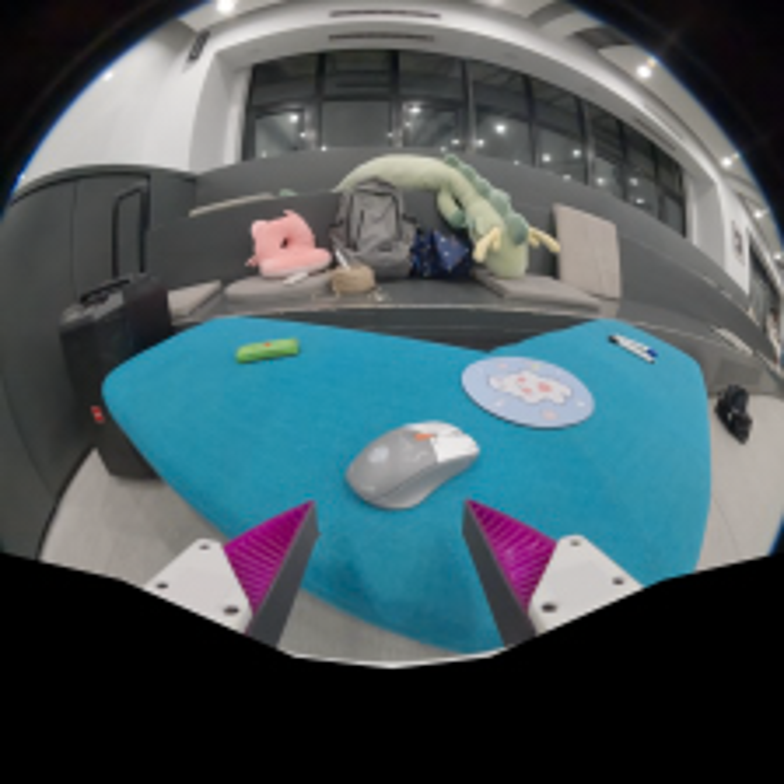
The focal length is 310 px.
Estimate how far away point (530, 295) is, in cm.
95.6
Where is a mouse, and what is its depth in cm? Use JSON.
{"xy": [397, 470], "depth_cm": 23.8}
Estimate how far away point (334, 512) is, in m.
0.235
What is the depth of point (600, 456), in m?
0.279
